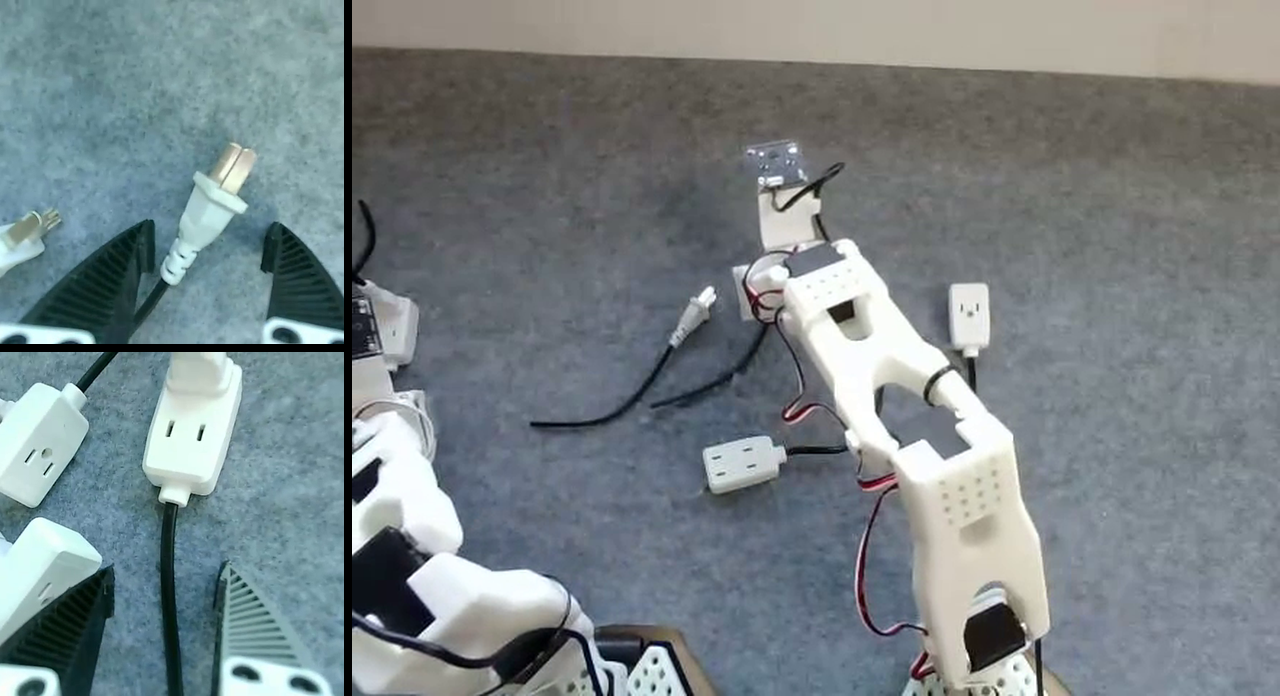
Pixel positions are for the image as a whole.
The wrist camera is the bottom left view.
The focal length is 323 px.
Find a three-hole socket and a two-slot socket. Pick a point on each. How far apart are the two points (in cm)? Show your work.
Three-hole socket: pixel (33, 446), depth ≈ 15.3 cm
Two-slot socket: pixel (194, 431), depth ≈ 13.6 cm
Gap across the image ≈ 7.3 cm
Depth gap = 15.3 − 13.6 = 1.7 cm
Straight-line distance = √(gap across the image² + depth gap²) = √(7.3² + 1.7²) = 7.5 cm
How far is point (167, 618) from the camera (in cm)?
14.4
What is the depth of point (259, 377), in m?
0.16
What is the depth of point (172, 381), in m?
0.14
